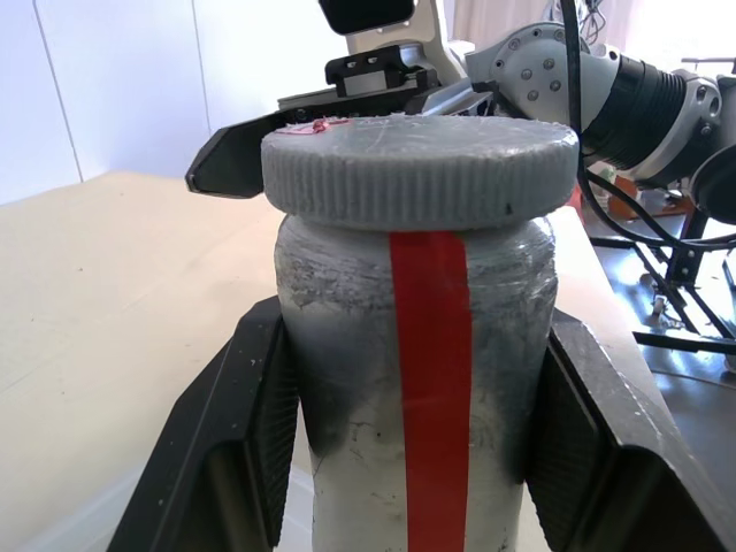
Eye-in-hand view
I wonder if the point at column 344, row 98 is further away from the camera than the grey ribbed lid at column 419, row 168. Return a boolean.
True

